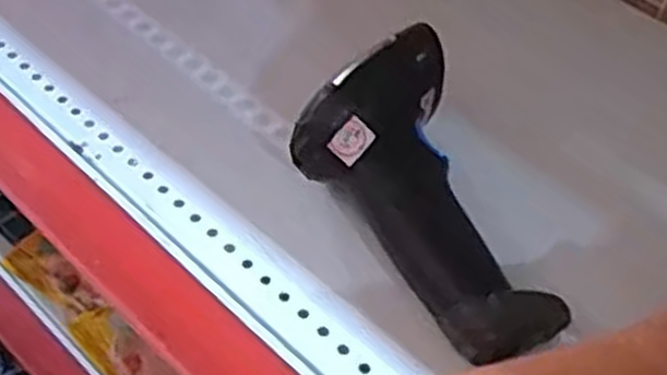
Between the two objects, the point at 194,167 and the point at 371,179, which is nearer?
the point at 371,179

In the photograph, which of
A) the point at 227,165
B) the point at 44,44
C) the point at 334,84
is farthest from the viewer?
the point at 227,165

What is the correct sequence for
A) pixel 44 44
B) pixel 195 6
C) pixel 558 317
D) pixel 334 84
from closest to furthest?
pixel 558 317
pixel 334 84
pixel 44 44
pixel 195 6

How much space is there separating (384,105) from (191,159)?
452 mm

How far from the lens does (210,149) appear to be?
84.6 centimetres

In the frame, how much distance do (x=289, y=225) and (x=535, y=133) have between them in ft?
0.904

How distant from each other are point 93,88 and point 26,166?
0.347 feet

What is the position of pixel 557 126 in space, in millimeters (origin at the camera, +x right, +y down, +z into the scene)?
(194, -53, 762)

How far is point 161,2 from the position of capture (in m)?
0.762

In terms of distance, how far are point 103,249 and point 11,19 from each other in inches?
10.53

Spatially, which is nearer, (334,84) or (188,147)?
(334,84)

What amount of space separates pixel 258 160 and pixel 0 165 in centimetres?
24.5

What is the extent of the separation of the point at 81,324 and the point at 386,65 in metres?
0.370

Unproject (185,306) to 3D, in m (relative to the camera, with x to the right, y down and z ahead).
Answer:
(-0.154, 0.123, 0.900)

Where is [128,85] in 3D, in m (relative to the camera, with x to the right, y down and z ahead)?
(-0.185, -0.092, 0.776)

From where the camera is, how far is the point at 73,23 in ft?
2.349

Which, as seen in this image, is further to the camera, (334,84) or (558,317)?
(334,84)

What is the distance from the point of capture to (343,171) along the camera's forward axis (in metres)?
0.418

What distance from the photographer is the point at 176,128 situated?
82.0 cm

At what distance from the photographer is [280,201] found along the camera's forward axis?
0.899 m

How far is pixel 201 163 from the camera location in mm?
848

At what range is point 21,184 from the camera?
0.799 meters

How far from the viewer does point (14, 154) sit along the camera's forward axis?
0.779 meters
